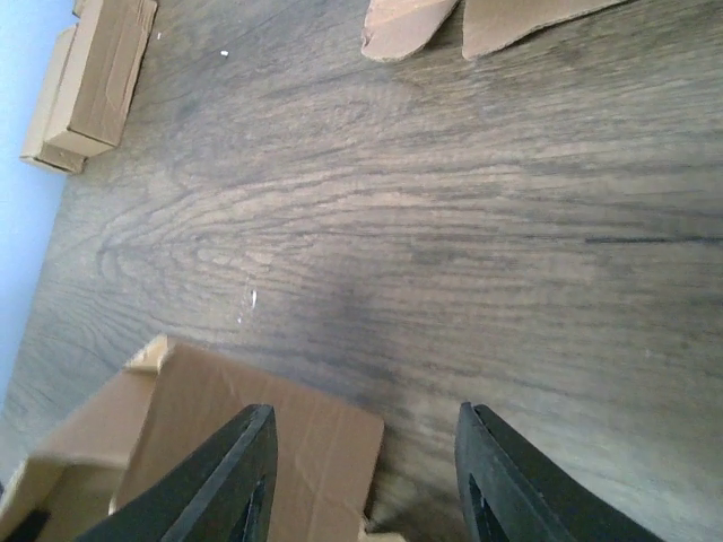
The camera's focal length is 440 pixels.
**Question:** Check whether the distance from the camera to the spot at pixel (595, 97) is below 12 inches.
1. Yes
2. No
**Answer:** 1

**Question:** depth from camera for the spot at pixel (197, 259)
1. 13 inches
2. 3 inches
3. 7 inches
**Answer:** 1

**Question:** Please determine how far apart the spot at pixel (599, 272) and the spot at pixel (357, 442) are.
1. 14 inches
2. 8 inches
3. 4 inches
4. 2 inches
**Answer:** 3

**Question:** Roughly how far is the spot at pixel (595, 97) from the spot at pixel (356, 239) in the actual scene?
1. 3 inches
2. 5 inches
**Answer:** 2

